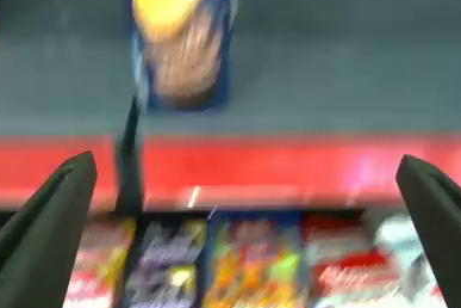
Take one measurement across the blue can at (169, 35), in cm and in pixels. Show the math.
Physical span ≈ 5.7 cm
Edge pixels: (132, 35), (229, 35)
Apparent span = 229 − 132 = 97 px
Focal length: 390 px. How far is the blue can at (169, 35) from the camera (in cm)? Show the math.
Distance = focal length × physical span / apparent span = 390 × 5.7 / 97 = 22.9 cm
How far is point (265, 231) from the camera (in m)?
0.67
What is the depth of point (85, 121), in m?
0.26
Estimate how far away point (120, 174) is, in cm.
25.5
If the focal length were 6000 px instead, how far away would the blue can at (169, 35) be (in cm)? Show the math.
Distance = focal length × physical span / apparent span = 6000 × 5.7 / 97 = 352.6 cm
